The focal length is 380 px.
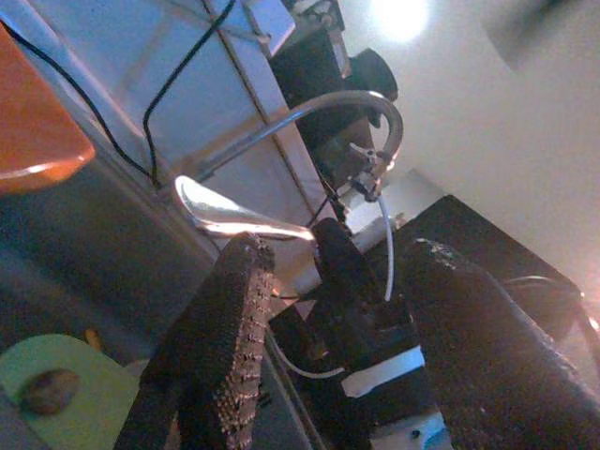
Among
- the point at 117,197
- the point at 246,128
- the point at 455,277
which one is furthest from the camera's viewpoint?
the point at 246,128

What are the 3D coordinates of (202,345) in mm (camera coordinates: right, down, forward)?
(-17, 20, 63)

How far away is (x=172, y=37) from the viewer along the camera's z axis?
0.439 meters

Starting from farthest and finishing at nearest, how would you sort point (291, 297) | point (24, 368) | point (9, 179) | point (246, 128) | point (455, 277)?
point (291, 297) → point (246, 128) → point (24, 368) → point (9, 179) → point (455, 277)

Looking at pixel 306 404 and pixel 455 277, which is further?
pixel 306 404

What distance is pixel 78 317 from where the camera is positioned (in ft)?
1.577

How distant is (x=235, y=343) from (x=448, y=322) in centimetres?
4.1

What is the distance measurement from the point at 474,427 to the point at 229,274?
52 millimetres

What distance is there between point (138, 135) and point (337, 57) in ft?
1.172

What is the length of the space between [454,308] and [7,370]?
1.367ft

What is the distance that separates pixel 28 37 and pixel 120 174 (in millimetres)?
159

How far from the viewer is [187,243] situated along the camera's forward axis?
1.739 ft

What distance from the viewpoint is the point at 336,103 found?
506 mm

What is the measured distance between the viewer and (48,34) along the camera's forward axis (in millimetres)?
390

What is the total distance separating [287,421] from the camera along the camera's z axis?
0.509 m

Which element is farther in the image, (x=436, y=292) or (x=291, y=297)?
(x=291, y=297)

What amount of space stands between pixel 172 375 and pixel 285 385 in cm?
54.3

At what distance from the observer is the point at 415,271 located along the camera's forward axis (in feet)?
0.293

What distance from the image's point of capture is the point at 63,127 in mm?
179

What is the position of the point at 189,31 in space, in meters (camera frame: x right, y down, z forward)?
(-0.133, -0.231, 0.441)

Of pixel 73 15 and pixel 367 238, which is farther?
pixel 367 238

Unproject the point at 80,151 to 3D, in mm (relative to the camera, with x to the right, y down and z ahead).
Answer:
(-102, -35, 172)

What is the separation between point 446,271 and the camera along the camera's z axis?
81mm
